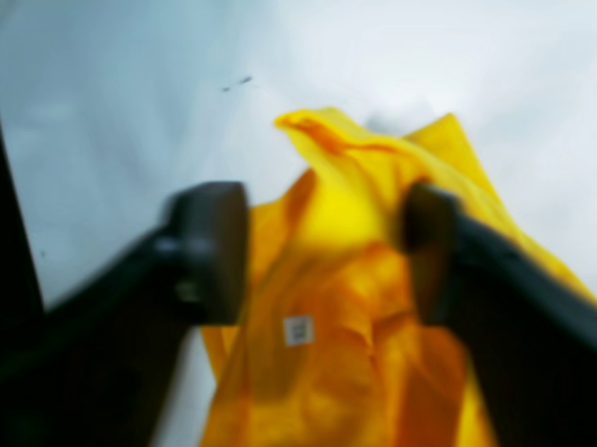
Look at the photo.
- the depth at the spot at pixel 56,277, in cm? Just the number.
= 24.9
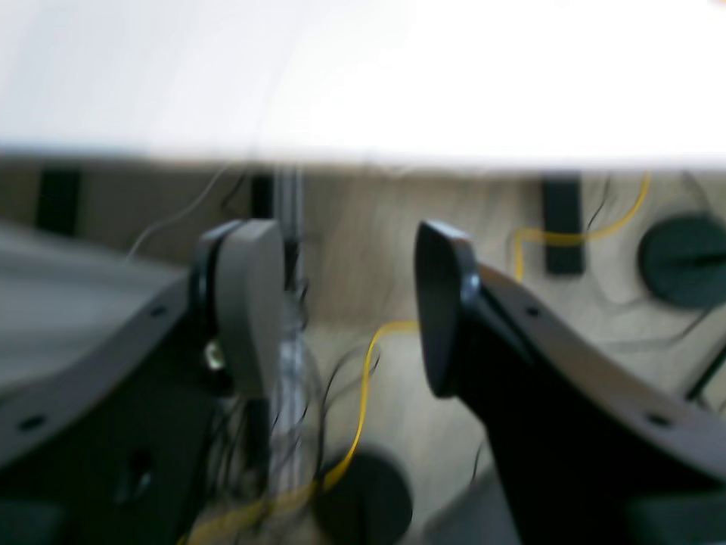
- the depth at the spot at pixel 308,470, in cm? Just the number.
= 90.2
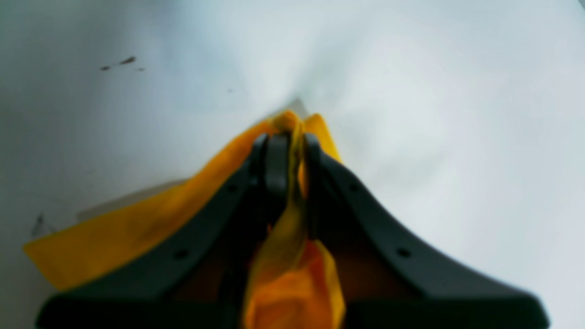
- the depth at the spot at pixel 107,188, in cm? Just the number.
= 17.4
